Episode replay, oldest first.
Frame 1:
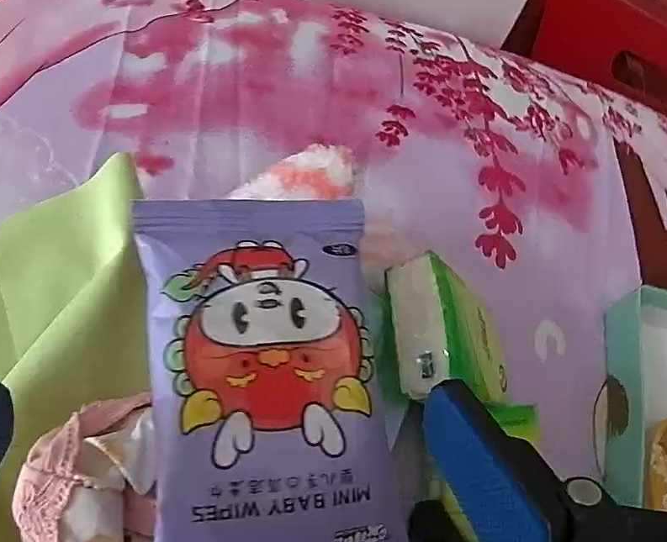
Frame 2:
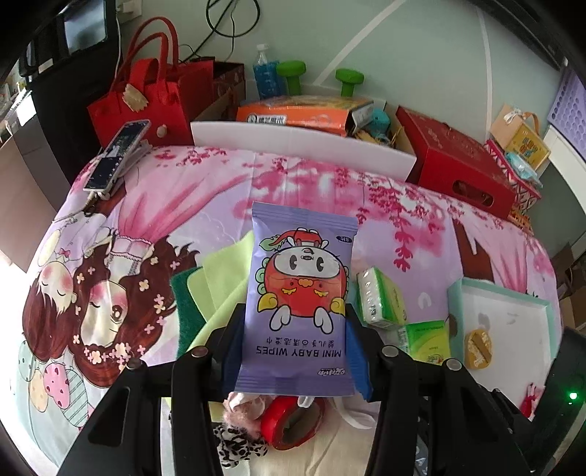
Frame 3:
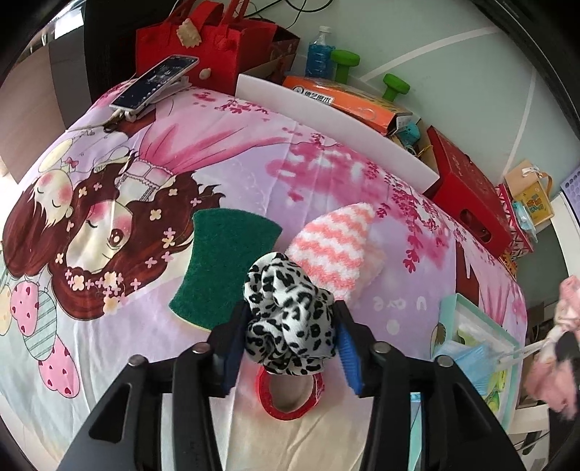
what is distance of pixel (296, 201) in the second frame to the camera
28.6 cm.
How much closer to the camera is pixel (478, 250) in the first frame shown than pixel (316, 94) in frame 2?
26.7 cm.
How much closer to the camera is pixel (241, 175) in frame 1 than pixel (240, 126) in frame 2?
10.4 cm.
